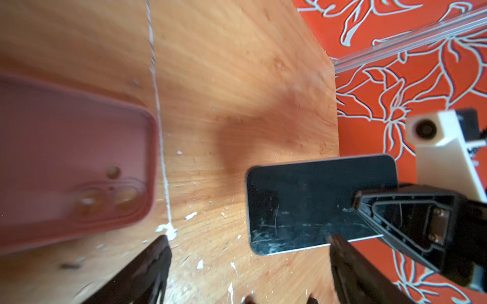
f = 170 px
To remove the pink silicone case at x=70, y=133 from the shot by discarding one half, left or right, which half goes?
left
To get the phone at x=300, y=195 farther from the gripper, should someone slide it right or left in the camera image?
right
